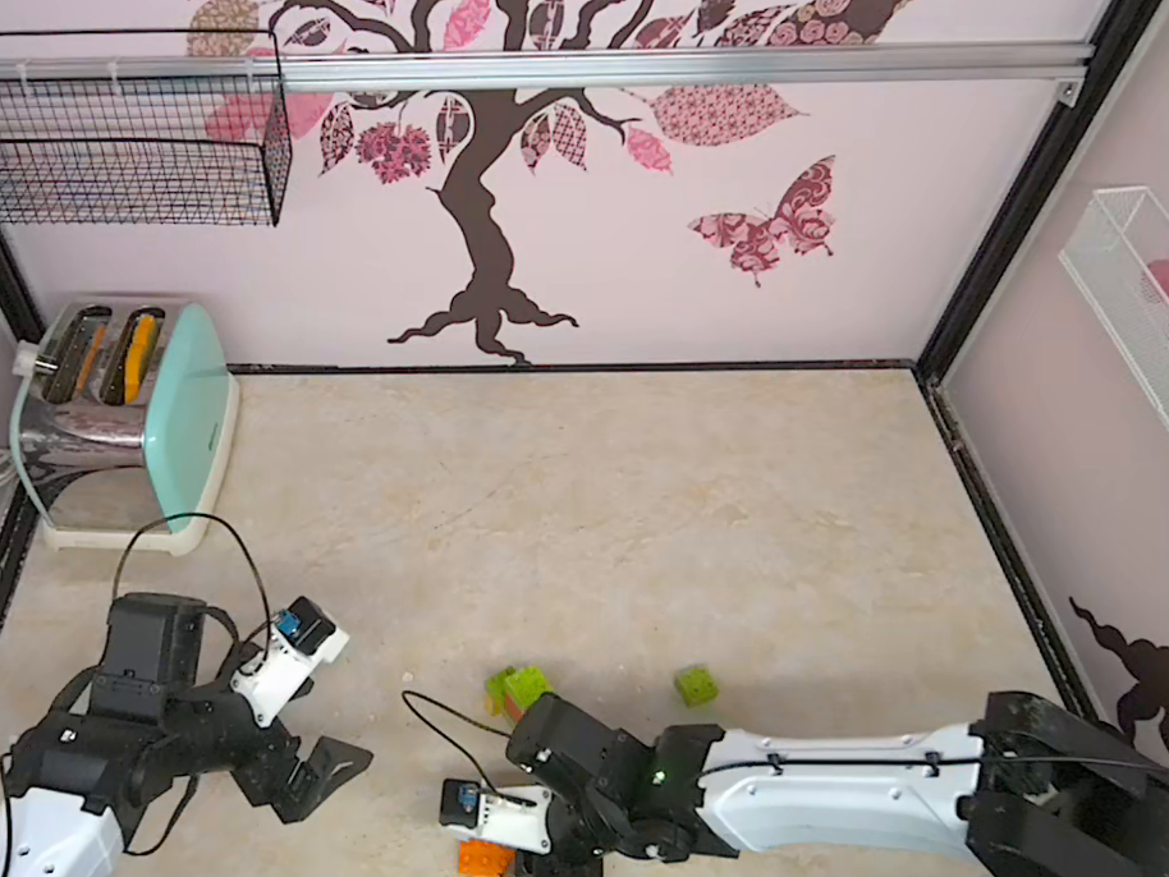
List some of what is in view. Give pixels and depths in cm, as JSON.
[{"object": "long green lego brick", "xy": [514, 692], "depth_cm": 82.0}, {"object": "orange long lego brick", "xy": [477, 858], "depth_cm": 83.2}, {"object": "mint green toaster", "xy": [125, 414], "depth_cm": 95.1}]
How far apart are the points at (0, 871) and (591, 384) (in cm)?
90.0
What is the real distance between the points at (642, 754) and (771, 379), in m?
0.693
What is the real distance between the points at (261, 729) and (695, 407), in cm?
74.2
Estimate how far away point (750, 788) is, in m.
0.575
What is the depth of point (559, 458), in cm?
114.5
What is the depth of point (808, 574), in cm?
103.8
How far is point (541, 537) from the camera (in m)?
1.071
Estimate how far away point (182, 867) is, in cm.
84.8
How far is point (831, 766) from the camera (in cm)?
53.9
